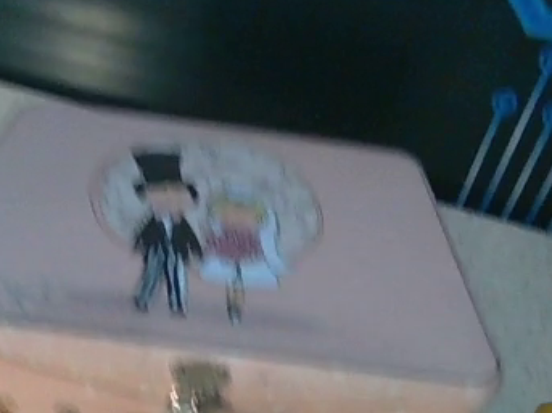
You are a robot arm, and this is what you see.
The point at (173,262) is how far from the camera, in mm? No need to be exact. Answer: 274
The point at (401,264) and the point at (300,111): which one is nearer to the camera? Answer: point at (401,264)
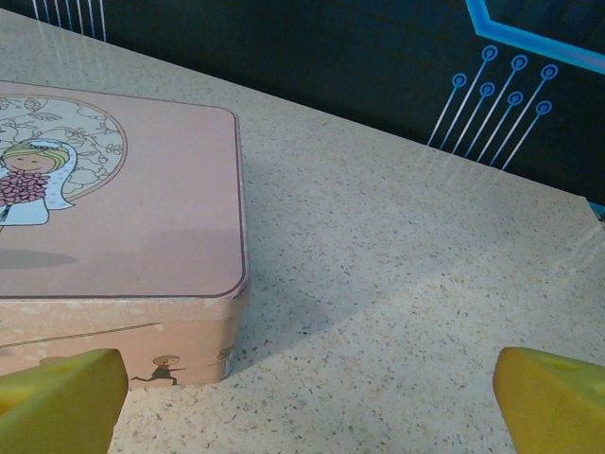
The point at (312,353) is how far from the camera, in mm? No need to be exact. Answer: 242
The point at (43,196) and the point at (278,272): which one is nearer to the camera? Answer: point at (43,196)
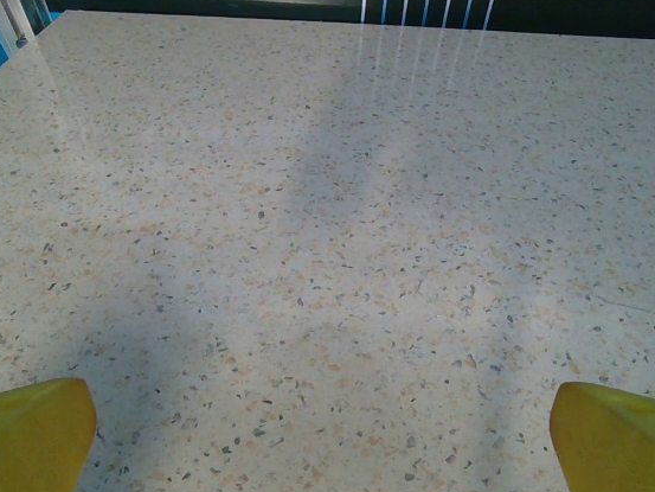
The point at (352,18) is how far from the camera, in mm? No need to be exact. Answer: 418
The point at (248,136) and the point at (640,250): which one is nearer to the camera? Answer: point at (640,250)
